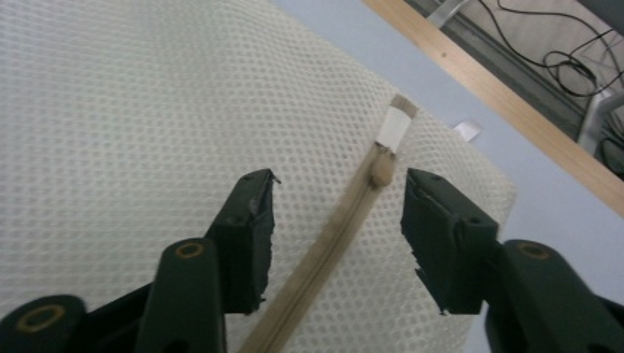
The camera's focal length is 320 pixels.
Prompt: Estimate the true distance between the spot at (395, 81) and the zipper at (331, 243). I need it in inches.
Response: 4

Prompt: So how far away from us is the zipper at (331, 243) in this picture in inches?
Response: 5

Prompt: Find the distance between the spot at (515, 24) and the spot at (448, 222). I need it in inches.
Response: 65

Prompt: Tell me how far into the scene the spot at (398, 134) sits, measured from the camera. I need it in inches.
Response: 6

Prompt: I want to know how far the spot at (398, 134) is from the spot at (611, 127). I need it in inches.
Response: 65

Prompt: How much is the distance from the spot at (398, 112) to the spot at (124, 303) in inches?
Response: 6

